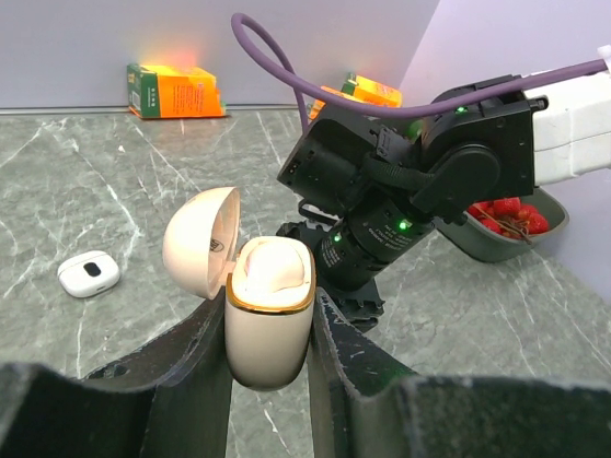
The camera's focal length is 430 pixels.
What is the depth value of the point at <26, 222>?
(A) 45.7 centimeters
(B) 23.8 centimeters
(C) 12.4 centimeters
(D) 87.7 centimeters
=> A
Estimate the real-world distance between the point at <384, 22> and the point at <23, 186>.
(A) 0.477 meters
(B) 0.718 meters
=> B
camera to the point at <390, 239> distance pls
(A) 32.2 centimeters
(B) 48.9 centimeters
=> A
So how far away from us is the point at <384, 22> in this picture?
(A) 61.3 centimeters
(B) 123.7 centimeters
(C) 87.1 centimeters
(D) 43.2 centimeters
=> C
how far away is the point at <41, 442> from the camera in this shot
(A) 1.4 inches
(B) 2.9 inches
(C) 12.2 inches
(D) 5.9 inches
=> A
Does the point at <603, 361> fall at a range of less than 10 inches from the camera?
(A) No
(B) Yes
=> A
